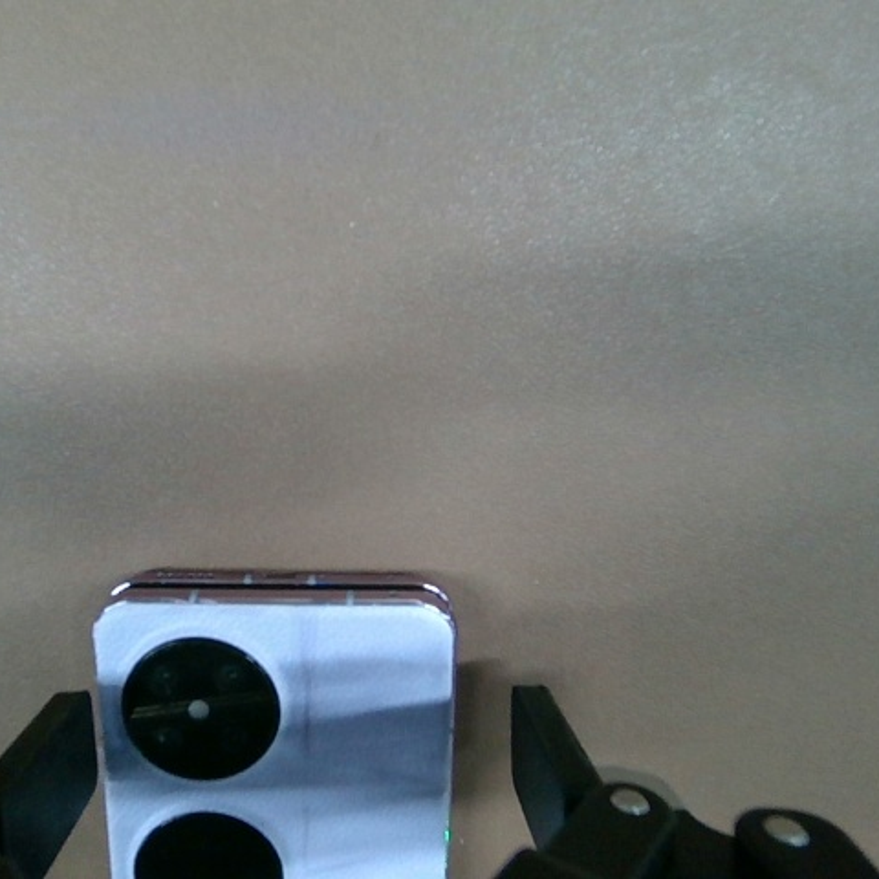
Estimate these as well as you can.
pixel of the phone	(282, 735)
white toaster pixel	No white toaster in this image.
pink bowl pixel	Not found.
